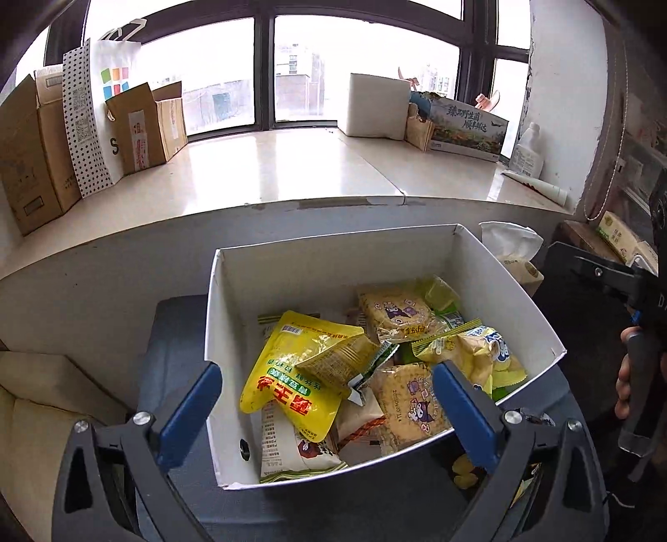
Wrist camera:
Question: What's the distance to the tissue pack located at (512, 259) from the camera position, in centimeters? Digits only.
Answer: 30.2

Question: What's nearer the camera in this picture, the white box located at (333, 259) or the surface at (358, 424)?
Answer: surface at (358, 424)

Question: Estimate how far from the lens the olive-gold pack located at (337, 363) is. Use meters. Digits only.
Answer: 0.217

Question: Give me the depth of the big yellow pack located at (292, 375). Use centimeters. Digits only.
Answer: 21.0

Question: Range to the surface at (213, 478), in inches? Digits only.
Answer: 7.1

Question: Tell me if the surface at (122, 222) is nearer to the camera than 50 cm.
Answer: Yes

